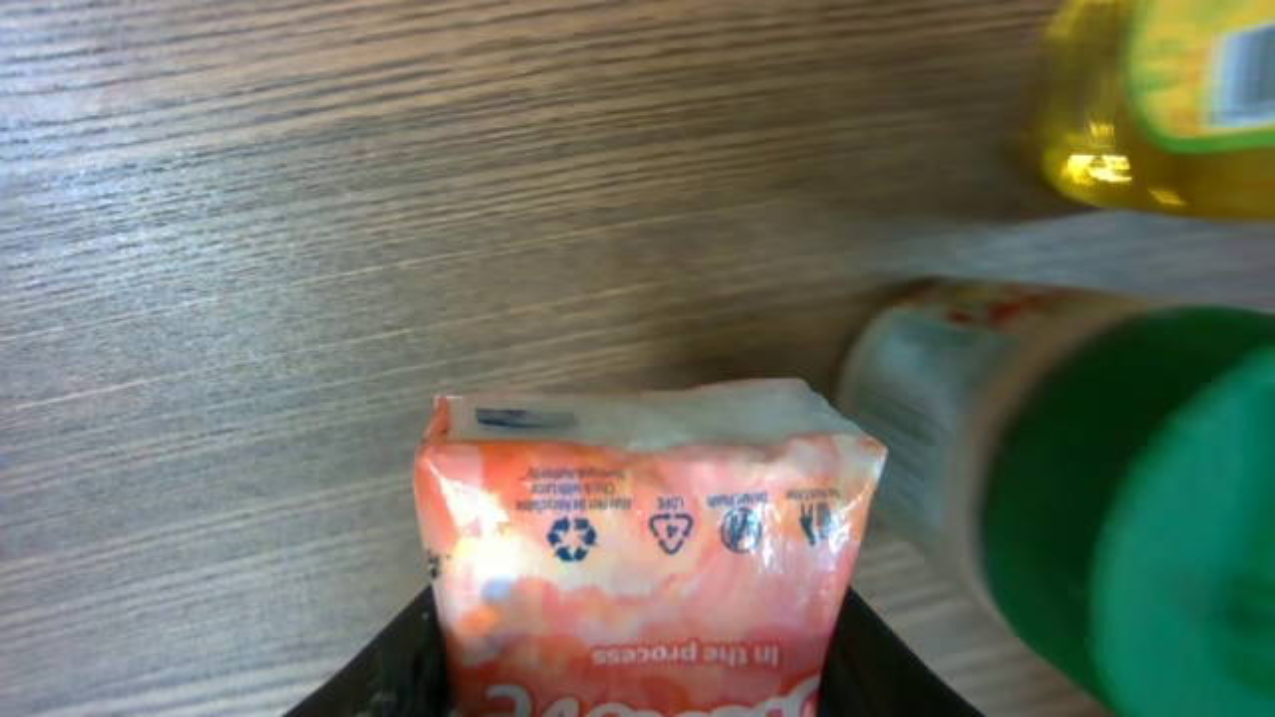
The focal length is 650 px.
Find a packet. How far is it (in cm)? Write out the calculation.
Pixel: (644, 518)
Edges: (427, 548), (857, 548)
Size in the image = 857 - 427 = 430 px
Physical size ≈ 4.4 cm
Distance from the camera = focal length * physical size / size in the image = 650 * 4.4 / 430 = 6.7 cm
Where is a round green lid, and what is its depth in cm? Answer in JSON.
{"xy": [1130, 480], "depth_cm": 8.4}
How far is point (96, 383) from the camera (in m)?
0.142
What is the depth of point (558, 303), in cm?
15.2
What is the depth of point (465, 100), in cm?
14.1
